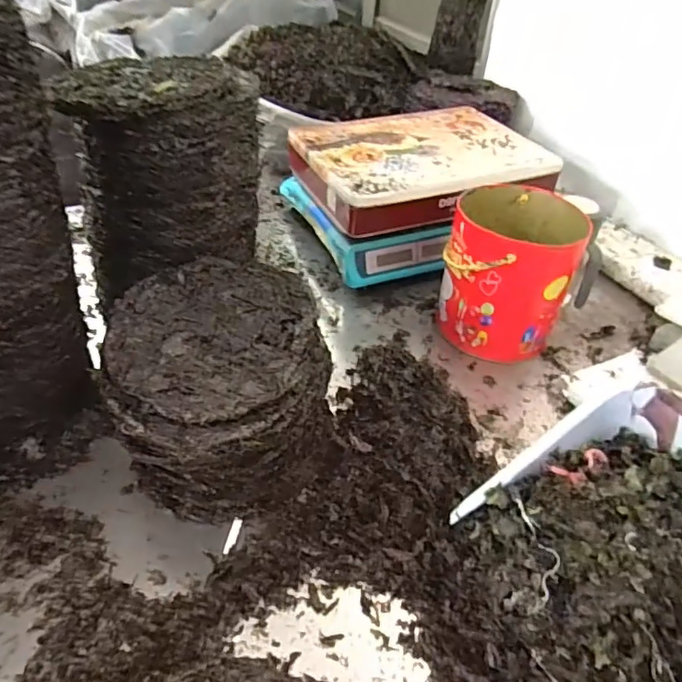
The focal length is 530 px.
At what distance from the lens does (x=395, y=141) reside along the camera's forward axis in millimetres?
872

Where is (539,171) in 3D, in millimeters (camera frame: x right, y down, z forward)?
(303, -259, 816)

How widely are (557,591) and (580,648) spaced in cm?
4.4

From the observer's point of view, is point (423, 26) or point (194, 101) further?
point (423, 26)

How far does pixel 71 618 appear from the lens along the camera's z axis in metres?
0.456

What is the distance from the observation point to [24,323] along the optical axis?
52.8cm

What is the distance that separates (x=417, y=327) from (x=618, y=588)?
425 millimetres

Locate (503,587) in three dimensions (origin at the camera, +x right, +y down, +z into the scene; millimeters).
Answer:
(143, 217, 472)

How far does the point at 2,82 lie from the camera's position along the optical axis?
0.430 metres

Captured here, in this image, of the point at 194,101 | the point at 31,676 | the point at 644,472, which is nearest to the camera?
the point at 31,676

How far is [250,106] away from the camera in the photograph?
1.971 ft

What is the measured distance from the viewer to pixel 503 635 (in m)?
0.451

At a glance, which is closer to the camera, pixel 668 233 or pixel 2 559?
pixel 2 559

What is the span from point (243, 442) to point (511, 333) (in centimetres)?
41.4

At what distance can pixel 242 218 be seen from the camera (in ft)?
2.172

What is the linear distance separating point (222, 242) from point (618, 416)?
479 millimetres

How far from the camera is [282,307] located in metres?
0.522

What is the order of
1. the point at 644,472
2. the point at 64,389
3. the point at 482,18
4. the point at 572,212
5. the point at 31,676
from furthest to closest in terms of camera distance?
the point at 482,18
the point at 572,212
the point at 64,389
the point at 644,472
the point at 31,676

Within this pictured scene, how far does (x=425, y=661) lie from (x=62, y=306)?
49.8 centimetres

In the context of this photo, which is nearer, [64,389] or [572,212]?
[64,389]

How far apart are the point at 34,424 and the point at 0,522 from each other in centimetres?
10.5

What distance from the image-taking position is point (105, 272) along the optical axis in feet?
2.160

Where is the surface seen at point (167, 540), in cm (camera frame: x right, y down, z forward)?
(-16.8, 19.4, 51.8)
